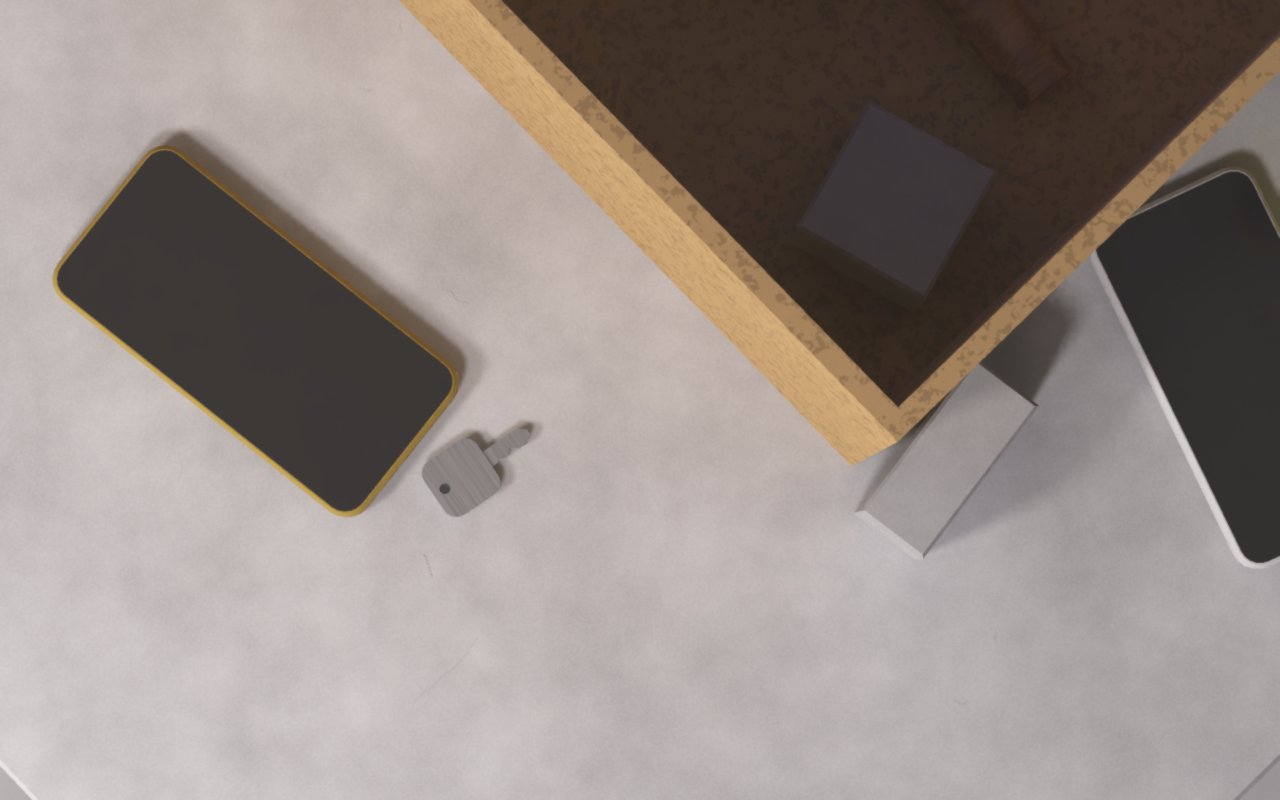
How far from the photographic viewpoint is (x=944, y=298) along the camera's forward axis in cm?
111.5

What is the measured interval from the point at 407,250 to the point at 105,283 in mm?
113

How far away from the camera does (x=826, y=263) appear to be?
1116mm

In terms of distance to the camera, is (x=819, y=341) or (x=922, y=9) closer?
(x=819, y=341)

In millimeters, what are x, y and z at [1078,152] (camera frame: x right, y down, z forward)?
(165, -93, 1118)

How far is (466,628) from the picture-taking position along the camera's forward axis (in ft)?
3.651

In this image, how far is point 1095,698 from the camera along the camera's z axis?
111.0cm

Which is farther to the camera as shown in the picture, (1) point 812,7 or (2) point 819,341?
(1) point 812,7

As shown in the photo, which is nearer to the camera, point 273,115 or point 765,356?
point 765,356

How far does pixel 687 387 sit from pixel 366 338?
12.1cm

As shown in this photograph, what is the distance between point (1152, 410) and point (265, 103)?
353mm

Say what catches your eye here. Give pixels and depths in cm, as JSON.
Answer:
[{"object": "block", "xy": [946, 460], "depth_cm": 107.8}]

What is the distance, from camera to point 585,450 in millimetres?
1116

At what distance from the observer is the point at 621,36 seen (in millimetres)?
1122

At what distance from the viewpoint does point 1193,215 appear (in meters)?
1.111

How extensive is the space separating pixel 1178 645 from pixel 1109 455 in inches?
2.96

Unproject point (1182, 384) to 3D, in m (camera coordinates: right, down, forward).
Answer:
(0.202, -0.006, 1.108)

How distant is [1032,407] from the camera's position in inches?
42.46
